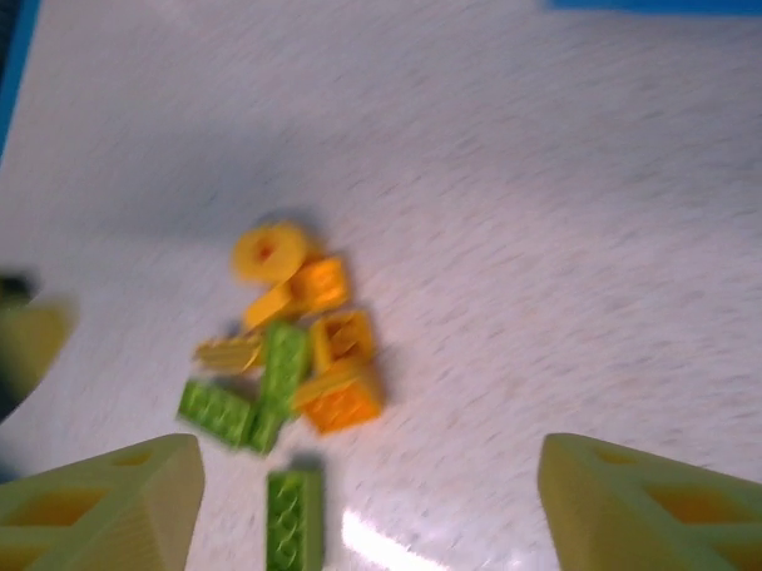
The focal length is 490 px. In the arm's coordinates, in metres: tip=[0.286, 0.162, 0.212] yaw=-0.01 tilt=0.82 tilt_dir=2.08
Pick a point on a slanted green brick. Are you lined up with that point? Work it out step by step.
Slanted green brick: pixel (267, 421)
Going straight down, the gripper lands at: (544, 409)
Gap right in the picture ≈ -0.183 m
Gap up in the picture ≈ -0.010 m
Picture right, in the arm's axes = (cos(yaw), sin(yaw)) = (cos(-0.01), sin(-0.01)) = (1.000, -0.010)
Picture up, in the arm's axes = (-sin(yaw), cos(yaw)) = (0.010, 1.000)
Move = gap right * picture right + gap up * picture up = -0.183 * (1.000, -0.010) + (-0.010) * (0.010, 1.000) = (-0.183, -0.008) m
Target = tip + move = (0.286, 0.162) + (-0.183, -0.008) = (0.103, 0.154) m
Distance to move = sqrt((-0.183)^2 + (-0.008)^2) = 0.183 m
Lined up (within 0.02 m)? 0.183 >= 0.02, so no
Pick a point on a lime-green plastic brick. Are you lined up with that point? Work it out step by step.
Lime-green plastic brick: pixel (214, 408)
Going straight down, the gripper lands at: (544, 409)
Gap right in the picture ≈ -0.223 m
Gap up in the picture ≈ -0.001 m
Picture right, in the arm's axes = (cos(yaw), sin(yaw)) = (cos(-0.01), sin(-0.01)) = (1.000, -0.010)
Picture up, in the arm's axes = (-sin(yaw), cos(yaw)) = (0.010, 1.000)
Move = gap right * picture right + gap up * picture up = -0.223 * (1.000, -0.010) + (-0.001) * (0.010, 1.000) = (-0.223, 0.001) m
Target = tip + move = (0.286, 0.162) + (-0.223, 0.001) = (0.063, 0.163) m
Distance to move = sqrt((-0.223)^2 + 0.001^2) = 0.223 m
Lined up (within 0.02 m)? 0.223 >= 0.02, so no
